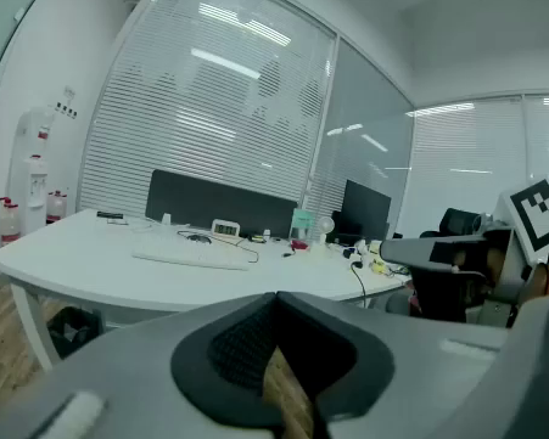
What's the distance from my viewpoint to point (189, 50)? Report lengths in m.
0.700 m

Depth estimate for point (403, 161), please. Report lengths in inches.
64.8 in

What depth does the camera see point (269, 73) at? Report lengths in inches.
36.3 in

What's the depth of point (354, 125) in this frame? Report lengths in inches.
49.6 in

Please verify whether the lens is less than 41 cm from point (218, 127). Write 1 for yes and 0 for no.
0

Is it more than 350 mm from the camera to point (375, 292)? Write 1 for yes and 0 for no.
1

